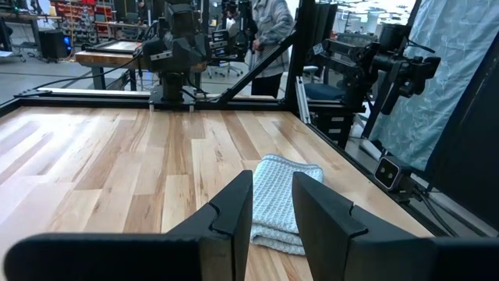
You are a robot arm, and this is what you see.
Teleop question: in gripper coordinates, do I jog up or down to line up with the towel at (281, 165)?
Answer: down
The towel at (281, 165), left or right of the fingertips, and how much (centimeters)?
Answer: 3.9 cm right
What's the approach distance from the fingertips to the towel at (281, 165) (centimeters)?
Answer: 29.0 cm
